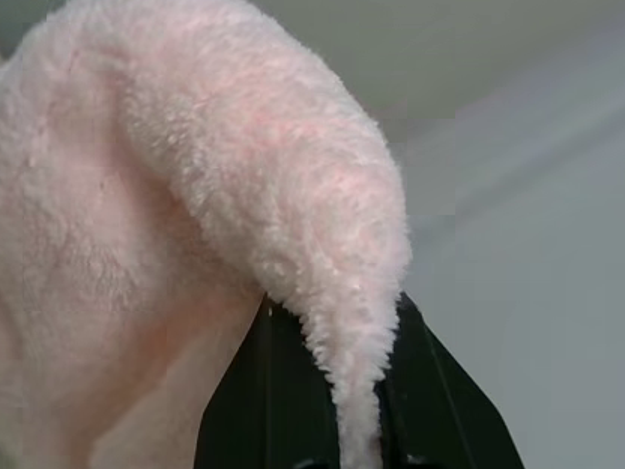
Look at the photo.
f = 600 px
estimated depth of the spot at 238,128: 8.6 centimeters
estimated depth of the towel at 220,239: 8.6 centimeters
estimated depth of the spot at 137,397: 9.9 centimeters
